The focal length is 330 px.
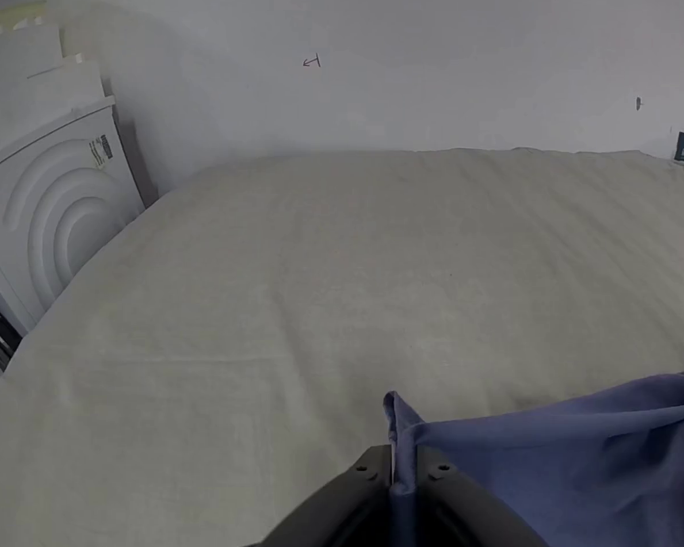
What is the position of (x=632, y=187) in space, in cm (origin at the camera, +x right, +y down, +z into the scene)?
(59.6, -20.5, 48.7)

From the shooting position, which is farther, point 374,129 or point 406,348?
point 374,129

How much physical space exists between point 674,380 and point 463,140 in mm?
822

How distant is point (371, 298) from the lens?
323 millimetres

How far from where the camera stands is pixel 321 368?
0.263 m

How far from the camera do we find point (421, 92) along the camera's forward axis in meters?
0.774

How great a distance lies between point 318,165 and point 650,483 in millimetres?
783

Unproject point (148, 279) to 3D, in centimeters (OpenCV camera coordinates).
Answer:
(-29.3, 0.2, 44.4)

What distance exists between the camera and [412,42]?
27.54 inches

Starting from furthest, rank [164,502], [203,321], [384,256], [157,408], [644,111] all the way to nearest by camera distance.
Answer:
[644,111] → [384,256] → [203,321] → [157,408] → [164,502]

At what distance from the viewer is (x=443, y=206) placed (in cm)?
47.6

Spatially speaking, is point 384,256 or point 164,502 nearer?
point 164,502

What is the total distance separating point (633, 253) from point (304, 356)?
43.1 cm

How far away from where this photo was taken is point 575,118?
2.356ft

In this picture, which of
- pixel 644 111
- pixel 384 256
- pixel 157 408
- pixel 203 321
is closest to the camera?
pixel 157 408

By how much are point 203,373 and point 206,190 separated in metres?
0.577

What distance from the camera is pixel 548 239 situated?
14.35 inches

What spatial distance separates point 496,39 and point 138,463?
41.19 inches

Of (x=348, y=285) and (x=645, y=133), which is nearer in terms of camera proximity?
(x=348, y=285)

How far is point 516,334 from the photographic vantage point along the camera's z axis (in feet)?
0.831

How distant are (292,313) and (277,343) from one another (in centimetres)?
3.9

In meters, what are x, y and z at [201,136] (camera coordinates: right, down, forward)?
(-0.444, -0.422, 0.909)

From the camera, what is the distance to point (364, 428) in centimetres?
21.3
